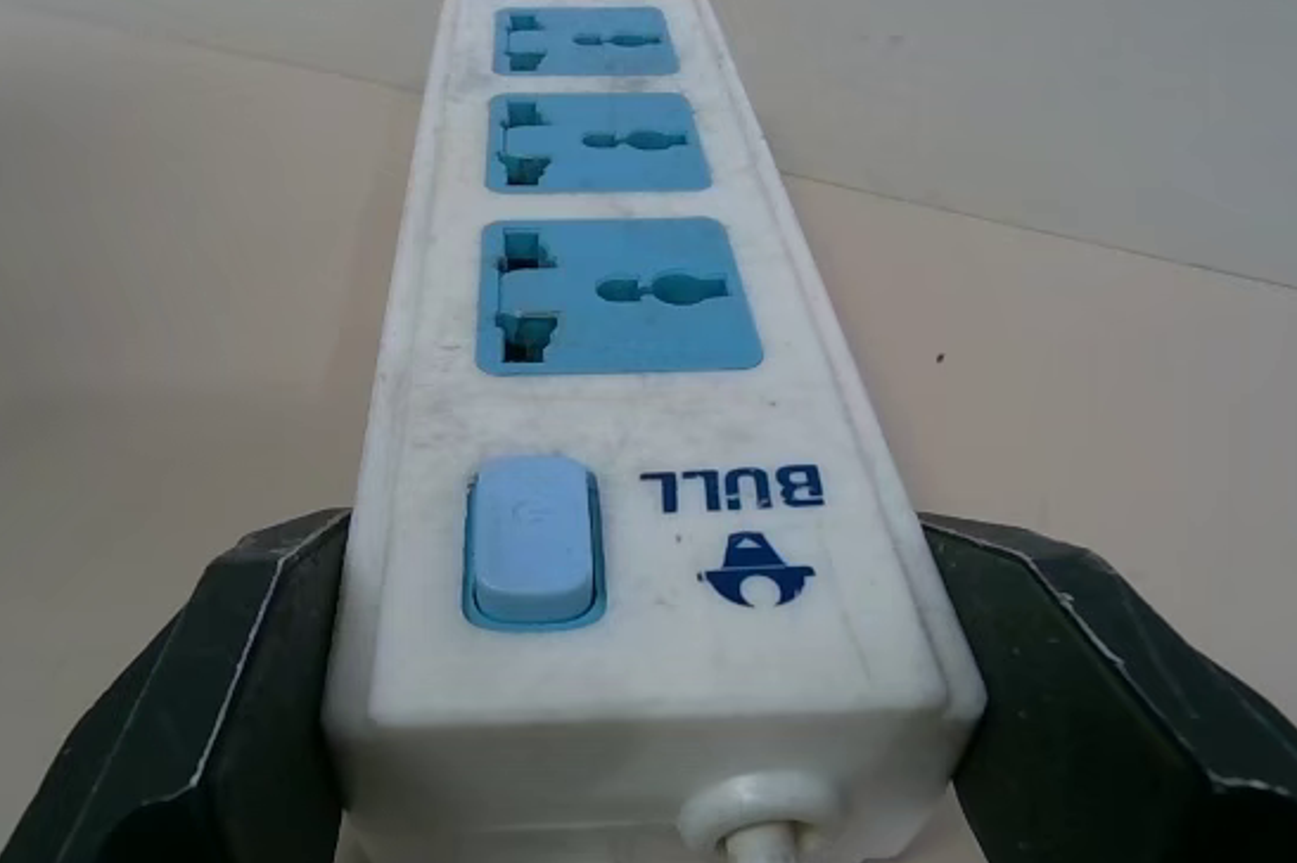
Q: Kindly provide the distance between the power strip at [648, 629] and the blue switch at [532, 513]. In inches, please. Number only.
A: 0.6
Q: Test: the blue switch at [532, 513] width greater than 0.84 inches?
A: no
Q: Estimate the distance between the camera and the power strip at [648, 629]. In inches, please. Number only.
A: 3.1
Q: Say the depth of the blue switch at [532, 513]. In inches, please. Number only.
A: 3.3
